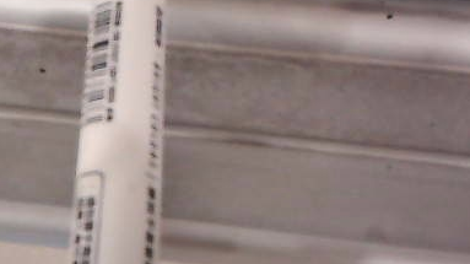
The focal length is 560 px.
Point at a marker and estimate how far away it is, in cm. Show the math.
Location: (118, 179)
Endpoints: (76, 159), (162, 163)
Apparent size = √((162 - 76)² + (163 - 159)²) = 86 px
Actual size ≈ 1.5 cm
Depth = focal length · actual size / apparent size = 560 · 1.5 / 86 = 9.8 cm
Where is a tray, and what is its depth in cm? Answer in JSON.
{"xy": [350, 117], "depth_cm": 12.5}
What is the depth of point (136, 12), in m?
0.102
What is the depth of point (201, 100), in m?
0.127
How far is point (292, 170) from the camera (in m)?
0.118
